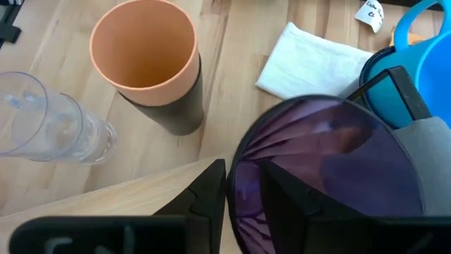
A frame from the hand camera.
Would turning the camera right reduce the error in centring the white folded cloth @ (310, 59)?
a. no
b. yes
b.

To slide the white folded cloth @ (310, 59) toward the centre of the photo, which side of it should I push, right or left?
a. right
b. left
a.

